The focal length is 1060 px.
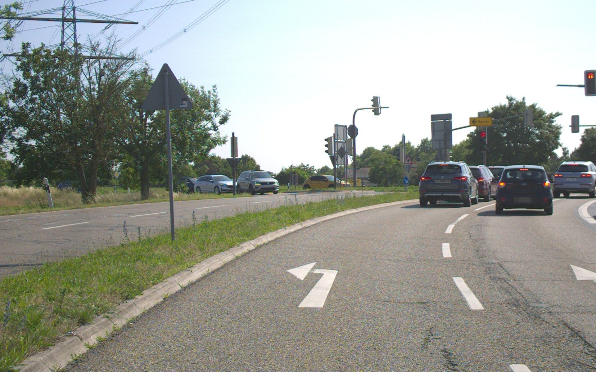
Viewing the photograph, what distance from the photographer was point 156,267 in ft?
43.2

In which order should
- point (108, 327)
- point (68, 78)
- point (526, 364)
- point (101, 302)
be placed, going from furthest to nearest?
point (68, 78)
point (101, 302)
point (108, 327)
point (526, 364)

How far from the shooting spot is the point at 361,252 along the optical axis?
17504mm

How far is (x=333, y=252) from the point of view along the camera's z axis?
17.5m

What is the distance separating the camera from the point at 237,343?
8.86 metres

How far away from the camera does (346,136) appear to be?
6926 cm

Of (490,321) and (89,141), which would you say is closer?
(490,321)

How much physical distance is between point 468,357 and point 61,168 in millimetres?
34612

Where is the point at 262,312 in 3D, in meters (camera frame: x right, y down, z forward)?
(-0.33, 1.28, 10.50)

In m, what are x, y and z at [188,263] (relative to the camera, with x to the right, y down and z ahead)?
(-1.42, 1.07, 14.09)

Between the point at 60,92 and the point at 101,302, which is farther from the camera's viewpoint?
the point at 60,92

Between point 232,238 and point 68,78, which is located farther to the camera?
point 68,78

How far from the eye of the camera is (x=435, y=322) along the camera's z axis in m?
10.0

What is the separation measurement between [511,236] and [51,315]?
47.9ft

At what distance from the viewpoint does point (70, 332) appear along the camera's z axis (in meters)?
8.42

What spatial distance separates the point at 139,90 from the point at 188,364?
33832mm

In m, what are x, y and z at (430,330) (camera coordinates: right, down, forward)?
(1.21, 1.33, 9.59)

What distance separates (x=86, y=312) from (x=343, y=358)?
2.46 m

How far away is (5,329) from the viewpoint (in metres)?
8.35

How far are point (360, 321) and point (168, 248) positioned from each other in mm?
6590

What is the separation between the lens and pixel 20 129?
41.3 meters

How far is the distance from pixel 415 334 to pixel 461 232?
13502mm

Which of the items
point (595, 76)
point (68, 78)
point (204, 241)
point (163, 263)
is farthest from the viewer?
point (595, 76)
